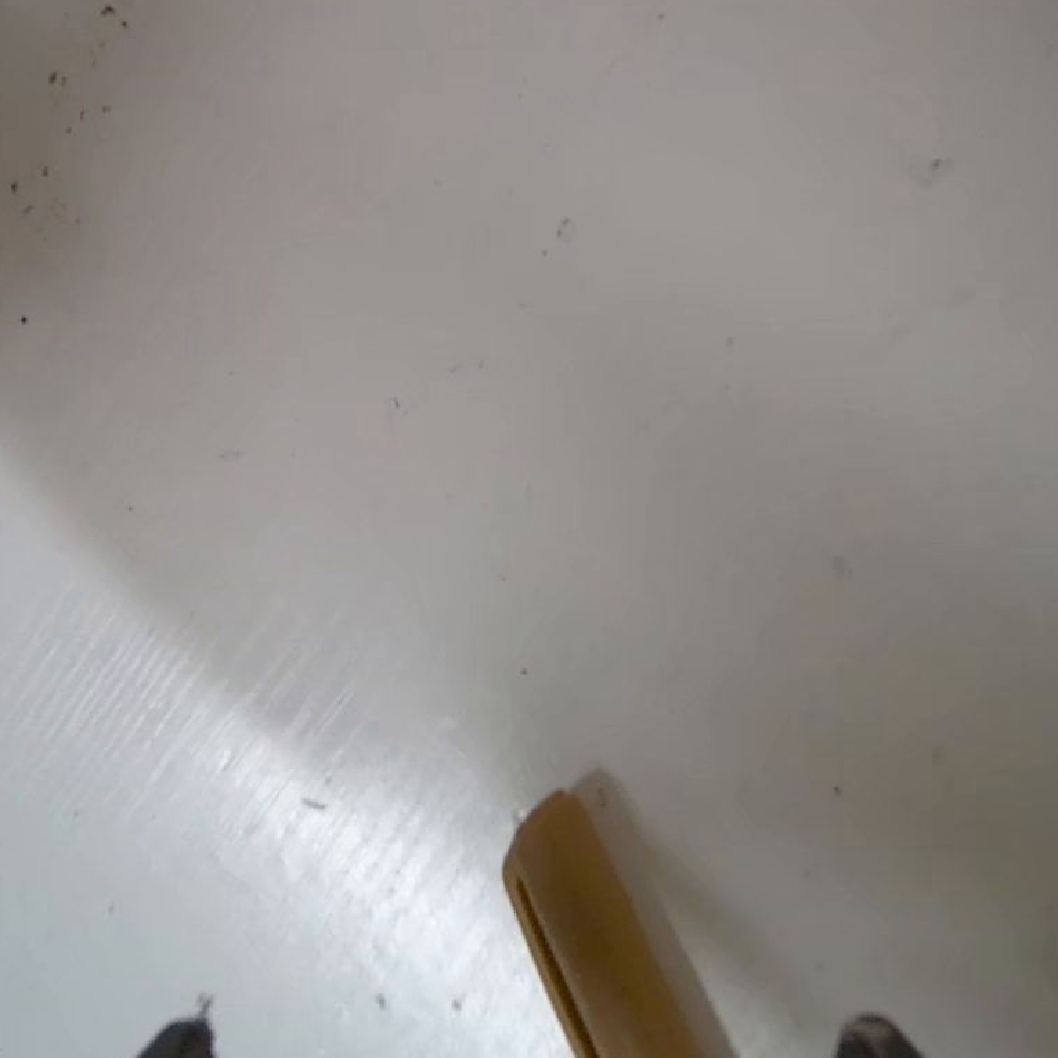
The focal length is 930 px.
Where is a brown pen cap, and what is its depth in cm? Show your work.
Pixel: (577, 912)
Opposite edges: (574, 1048), (678, 1000)
Size in pixels = √((678 − 574)² + (1048 − 1000)²) = 115 px
True size ≈ 1.7 cm
Distance = focal length × true size / size in pixels = 930 × 1.7 / 115 = 13.7 cm
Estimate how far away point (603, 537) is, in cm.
14.3
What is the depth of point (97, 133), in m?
0.175
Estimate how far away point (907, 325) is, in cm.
13.3
